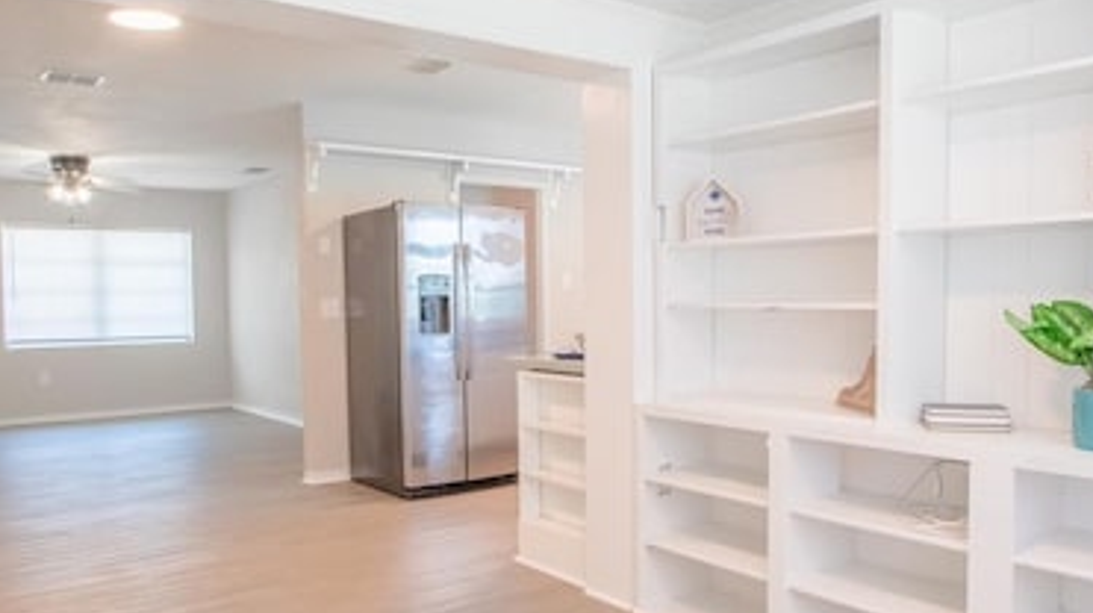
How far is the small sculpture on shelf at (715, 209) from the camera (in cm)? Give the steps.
Edge pixels: (712, 179), (712, 238)
Real size ≈ 22.5 cm
Size in pixels = 238 - 179 = 59 px
Focal length ≈ 910 px
Depth = focal length · real size / size in pixels = 910 · 22.5 / 59 = 347.0 cm
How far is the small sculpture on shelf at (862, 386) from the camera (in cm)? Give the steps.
Edge pixels: (872, 349), (870, 415)
Real size ≈ 22.2 cm
Size in pixels = √((872 - 870)² + (415 - 349)²) = 66 px
Depth = focal length · real size / size in pixels = 910 · 22.2 / 66 = 306.1 cm
